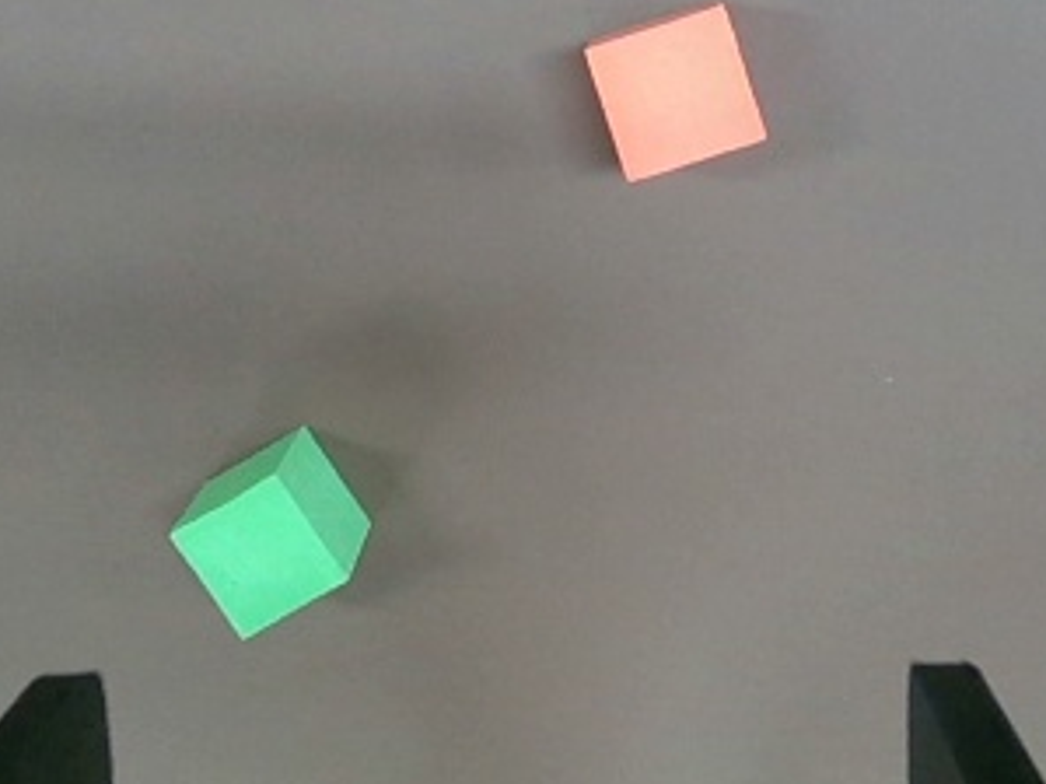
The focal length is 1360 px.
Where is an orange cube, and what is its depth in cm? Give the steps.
Location: (673, 85)
Edge pixels: (653, 22), (698, 162)
Span in pixels = sqrt((698 - 653)^2 + (162 - 22)^2) = 147 px
True span ≈ 6.2 cm
Depth = focal length * true span / span in pixels = 1360 * 6.2 / 147 = 57.4 cm
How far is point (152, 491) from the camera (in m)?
0.674
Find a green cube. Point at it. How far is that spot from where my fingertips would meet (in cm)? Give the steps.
Where the fingertips would meet: pixel (509, 691), depth ≈ 16.4 cm
Green cube: pixel (278, 526), depth ≈ 61.2 cm
Forward = object depth - fingertip depth = 61.2 - 16.4 = 44.8 cm
Right of the fingertips ≈ -13.4 cm
Down from the fingertips ≈ 8.9 cm
Straight-line distance = sqrt(forward^2 + right^2 + down^2) = sqrt(44.8^2 + (-13.4)^2 + 8.9^2) = 47.6 cm
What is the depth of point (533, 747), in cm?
69.8
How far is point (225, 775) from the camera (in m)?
0.706
